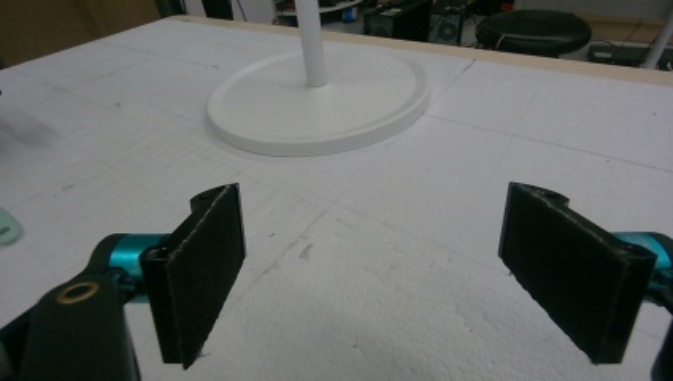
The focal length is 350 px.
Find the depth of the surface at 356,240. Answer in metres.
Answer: Approx. 0.186 m.
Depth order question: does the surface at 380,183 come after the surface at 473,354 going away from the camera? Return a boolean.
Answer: True
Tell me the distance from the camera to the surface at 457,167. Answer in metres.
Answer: Approx. 0.225 m.
